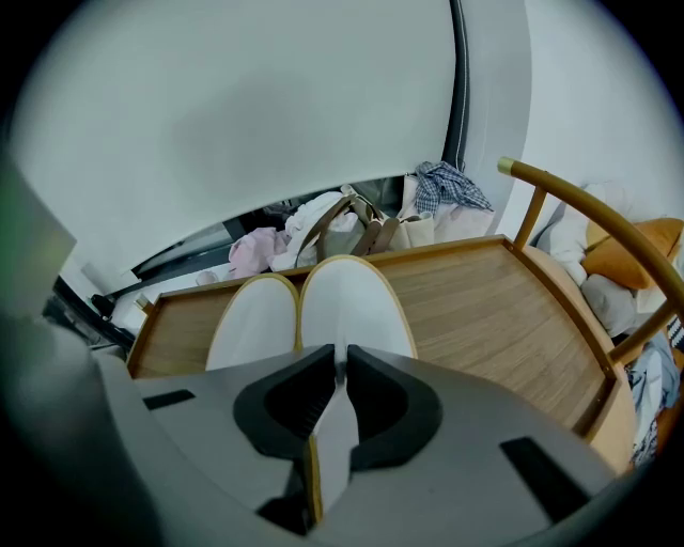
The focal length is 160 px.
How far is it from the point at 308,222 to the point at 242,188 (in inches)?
10.17

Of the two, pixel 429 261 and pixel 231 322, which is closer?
pixel 231 322

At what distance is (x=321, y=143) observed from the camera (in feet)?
1.370

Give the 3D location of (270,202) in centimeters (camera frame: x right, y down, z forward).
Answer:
(-24.6, -23.5, 51.4)

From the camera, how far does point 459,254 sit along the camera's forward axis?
20.1 centimetres

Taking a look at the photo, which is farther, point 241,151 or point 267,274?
point 241,151

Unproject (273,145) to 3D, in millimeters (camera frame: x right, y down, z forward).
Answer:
(-201, -365, 387)

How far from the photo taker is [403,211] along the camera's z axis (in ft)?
1.990

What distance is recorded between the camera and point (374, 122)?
39.3 cm

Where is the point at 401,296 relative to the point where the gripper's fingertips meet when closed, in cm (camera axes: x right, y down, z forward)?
(7.4, -2.3, 6.8)

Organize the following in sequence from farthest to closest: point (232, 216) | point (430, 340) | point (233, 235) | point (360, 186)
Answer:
point (360, 186) > point (233, 235) > point (232, 216) > point (430, 340)

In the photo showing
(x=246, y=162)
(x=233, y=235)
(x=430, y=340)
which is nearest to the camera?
(x=430, y=340)

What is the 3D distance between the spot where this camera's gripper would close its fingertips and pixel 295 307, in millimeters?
69

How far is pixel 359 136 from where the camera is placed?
420 mm

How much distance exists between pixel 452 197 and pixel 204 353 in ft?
2.054

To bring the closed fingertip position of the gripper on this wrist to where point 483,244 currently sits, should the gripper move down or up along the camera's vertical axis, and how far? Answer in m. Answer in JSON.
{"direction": "up", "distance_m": 0.094}

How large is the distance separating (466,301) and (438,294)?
0.034m

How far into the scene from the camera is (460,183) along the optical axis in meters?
0.391

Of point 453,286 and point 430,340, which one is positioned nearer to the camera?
point 430,340

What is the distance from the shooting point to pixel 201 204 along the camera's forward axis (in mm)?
437

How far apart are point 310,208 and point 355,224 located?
0.157 metres

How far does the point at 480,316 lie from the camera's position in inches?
5.53

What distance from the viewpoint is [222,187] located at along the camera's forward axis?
0.427 m

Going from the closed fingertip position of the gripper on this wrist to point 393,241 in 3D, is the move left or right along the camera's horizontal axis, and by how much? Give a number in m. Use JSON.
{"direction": "right", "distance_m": 0.128}

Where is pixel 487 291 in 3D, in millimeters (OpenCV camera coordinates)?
(179, 26, 157)

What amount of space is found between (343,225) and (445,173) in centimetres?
36.5

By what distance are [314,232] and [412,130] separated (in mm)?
485
